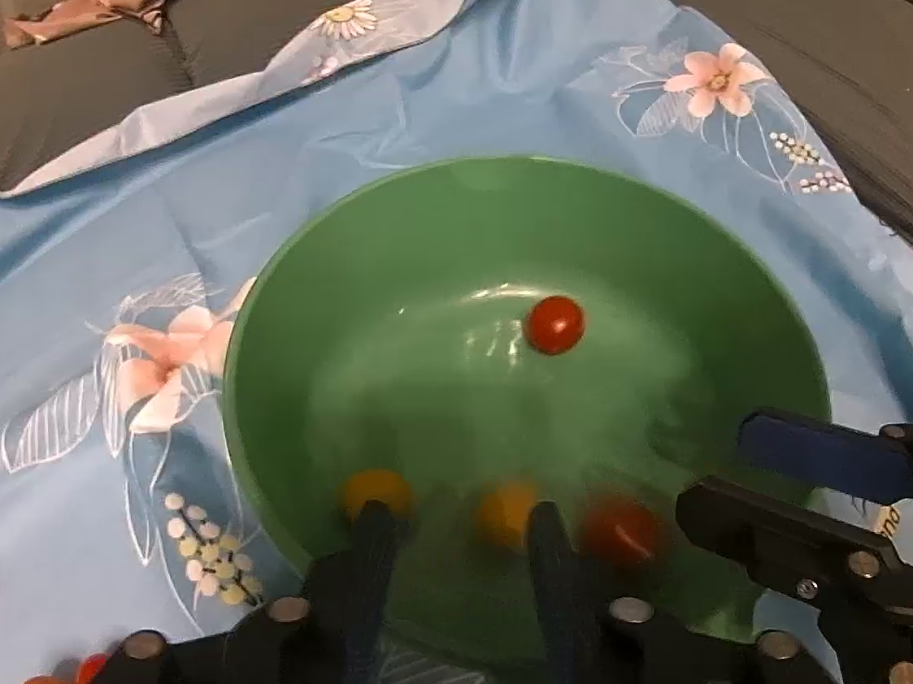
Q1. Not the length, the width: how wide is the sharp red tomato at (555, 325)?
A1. It's about 3 centimetres across.

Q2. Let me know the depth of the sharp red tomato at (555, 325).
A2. 23 centimetres.

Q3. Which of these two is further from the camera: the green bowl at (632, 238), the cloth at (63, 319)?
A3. Probably the cloth.

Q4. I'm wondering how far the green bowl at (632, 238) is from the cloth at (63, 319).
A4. It comes to 37 centimetres.

